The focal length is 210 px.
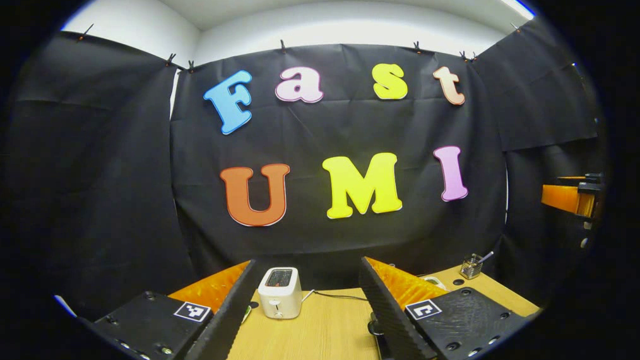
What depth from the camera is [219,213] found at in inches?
31.07

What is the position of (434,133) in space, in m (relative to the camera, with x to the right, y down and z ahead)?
(0.563, -0.252, 0.851)

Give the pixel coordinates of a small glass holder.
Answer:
(471, 266)

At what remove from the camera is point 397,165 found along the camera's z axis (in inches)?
33.78

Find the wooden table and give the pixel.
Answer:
(313, 349)

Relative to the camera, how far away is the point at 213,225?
78.5cm

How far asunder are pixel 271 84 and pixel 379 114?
0.529 meters

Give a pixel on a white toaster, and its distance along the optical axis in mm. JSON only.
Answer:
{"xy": [279, 292], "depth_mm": 514}

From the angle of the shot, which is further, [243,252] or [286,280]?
[243,252]

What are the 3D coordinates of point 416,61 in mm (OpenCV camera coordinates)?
(578, -776, 888)

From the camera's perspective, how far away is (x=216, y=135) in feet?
2.607

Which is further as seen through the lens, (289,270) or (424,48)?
(424,48)

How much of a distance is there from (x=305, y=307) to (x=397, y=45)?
161.6 cm

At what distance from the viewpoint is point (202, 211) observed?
78.0 centimetres

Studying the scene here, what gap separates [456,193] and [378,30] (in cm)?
123.3

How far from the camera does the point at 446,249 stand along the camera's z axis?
820 mm

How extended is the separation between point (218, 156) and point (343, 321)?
2.882 ft

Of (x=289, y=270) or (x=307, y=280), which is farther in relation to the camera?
(x=307, y=280)

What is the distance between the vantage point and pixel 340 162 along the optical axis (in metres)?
0.832

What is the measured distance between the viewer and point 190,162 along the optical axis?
775 mm
